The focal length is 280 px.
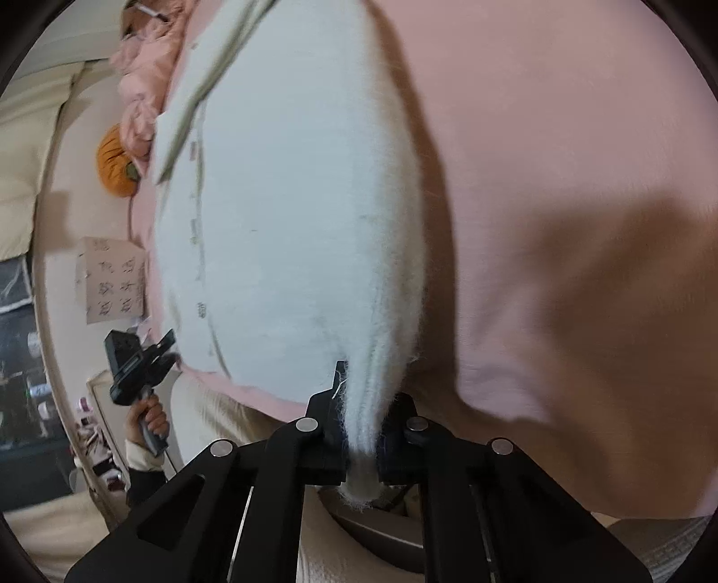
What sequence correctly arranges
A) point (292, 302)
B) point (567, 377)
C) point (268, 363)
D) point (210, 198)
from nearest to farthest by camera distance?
point (567, 377) < point (292, 302) < point (268, 363) < point (210, 198)

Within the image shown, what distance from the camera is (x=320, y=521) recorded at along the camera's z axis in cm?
20.8

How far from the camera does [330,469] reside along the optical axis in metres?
0.065

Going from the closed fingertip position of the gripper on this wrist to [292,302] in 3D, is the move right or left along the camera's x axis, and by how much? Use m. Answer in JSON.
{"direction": "left", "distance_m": 0.034}

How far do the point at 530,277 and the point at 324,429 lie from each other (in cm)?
7.6

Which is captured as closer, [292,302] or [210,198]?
[292,302]

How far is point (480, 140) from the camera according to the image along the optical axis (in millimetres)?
65

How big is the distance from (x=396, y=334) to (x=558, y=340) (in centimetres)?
5.0

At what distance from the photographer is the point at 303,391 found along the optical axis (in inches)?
6.09

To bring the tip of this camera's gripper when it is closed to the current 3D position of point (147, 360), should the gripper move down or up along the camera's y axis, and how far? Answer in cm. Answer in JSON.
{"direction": "down", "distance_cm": 5.4}

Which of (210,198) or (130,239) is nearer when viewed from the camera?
(210,198)

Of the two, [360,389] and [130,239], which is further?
[130,239]

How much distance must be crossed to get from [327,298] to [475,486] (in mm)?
95

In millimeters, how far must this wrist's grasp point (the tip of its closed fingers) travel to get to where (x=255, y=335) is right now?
84

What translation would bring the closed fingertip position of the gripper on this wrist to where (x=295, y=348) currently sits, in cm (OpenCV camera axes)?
(-3.4, -1.1, 1.8)

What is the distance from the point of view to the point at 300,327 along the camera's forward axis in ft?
0.459

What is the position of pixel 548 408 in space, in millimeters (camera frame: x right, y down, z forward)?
(61, 34, 67)

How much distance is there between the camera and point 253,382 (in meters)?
0.199

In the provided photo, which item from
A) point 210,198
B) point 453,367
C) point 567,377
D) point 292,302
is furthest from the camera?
point 210,198

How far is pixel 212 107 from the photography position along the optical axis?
0.193 m

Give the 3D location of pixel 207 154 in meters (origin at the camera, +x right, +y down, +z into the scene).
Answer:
(-0.136, -0.135, 0.202)

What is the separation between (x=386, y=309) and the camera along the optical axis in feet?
0.266

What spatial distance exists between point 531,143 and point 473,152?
19 mm

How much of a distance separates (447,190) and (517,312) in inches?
1.68

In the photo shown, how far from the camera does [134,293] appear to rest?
2.390ft

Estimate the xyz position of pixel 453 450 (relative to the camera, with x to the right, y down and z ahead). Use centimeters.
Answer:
(2.6, 4.0, 6.4)
